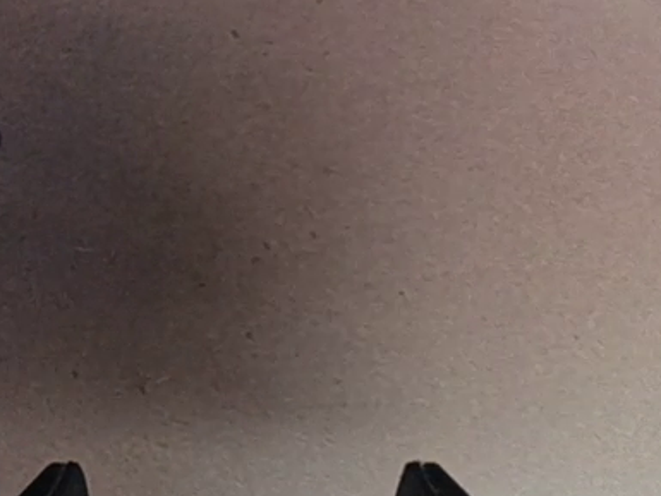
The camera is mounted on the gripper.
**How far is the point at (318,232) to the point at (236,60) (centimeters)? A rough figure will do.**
Just about 6 centimeters.

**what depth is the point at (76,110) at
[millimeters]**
Approximately 144 millimeters.

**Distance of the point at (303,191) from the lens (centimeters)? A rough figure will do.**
Approximately 17 centimeters.

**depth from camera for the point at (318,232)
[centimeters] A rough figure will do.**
About 17 centimeters.

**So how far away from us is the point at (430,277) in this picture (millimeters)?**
182 millimeters.

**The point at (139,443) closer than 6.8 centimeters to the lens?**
No.

